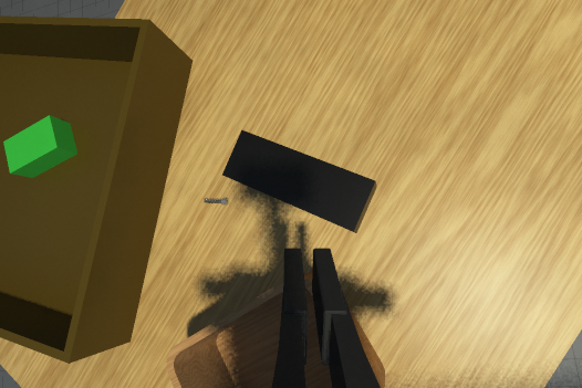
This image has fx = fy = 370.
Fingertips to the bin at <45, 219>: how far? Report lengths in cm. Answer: 30
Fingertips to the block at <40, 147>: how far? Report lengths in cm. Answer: 30
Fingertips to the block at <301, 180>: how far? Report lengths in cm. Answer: 12
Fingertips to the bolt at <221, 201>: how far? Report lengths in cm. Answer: 16
